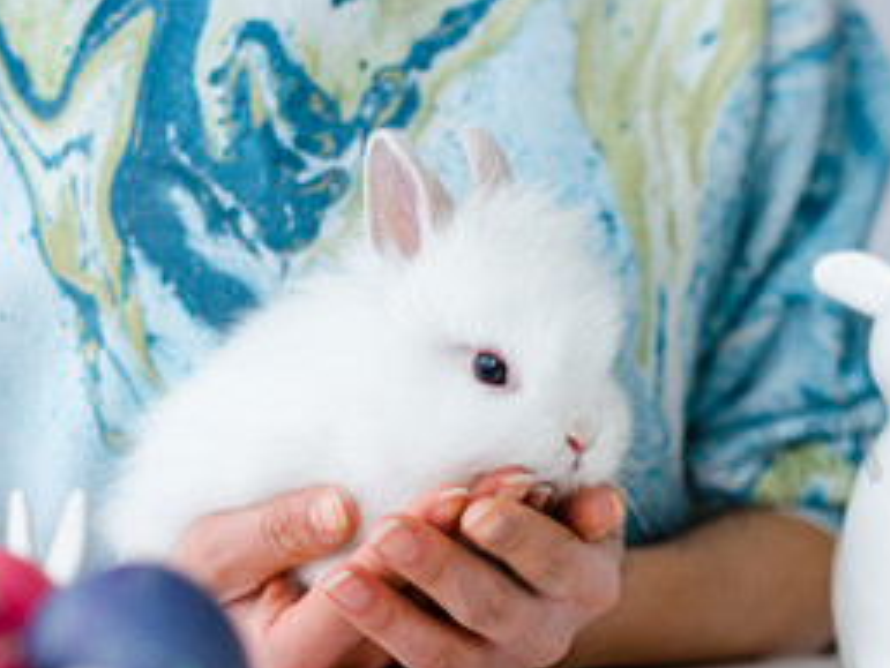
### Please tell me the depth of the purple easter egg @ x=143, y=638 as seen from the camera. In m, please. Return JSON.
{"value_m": 0.606}

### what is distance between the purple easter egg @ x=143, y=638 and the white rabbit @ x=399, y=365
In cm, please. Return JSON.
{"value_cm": 23.8}

